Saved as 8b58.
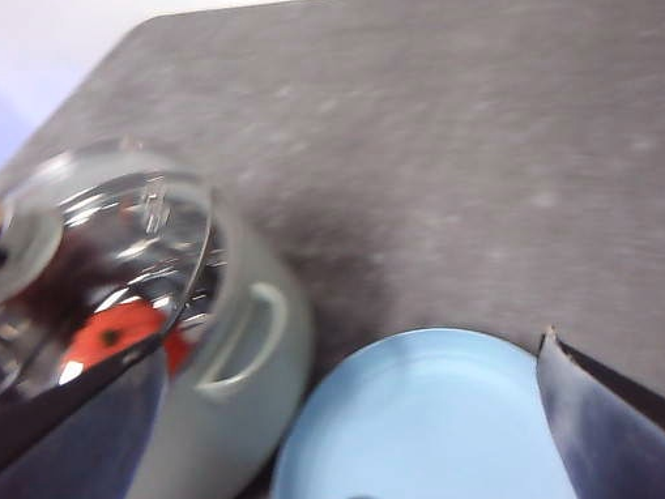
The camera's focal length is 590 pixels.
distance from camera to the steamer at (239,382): 32.3 cm.
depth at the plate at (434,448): 38.0 cm.
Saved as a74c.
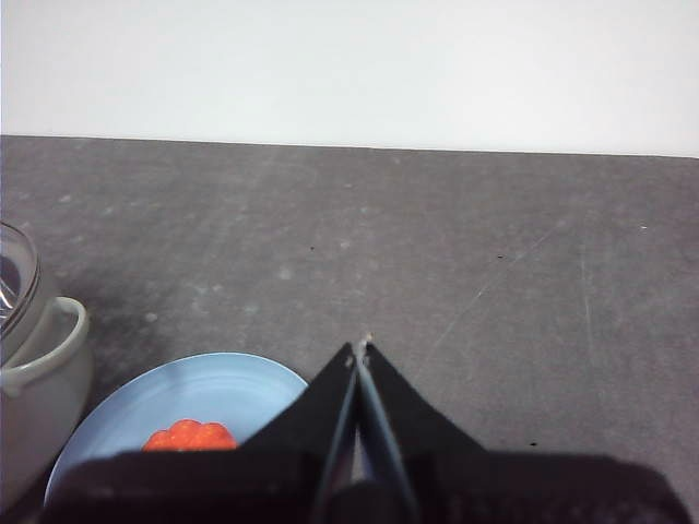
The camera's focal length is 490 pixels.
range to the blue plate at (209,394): 42.3 cm.
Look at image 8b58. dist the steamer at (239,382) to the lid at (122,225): 19.5 cm.
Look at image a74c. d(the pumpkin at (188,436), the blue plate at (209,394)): 9.1 cm.
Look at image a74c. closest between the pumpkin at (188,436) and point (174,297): The pumpkin at (188,436).
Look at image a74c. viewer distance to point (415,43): 71.0 cm.
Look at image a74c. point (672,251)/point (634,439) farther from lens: Point (672,251).
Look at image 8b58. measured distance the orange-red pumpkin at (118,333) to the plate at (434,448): 22.4 cm.
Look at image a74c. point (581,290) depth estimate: 52.8 cm.
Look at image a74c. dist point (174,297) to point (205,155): 33.6 cm.
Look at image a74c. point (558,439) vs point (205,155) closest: Point (558,439).
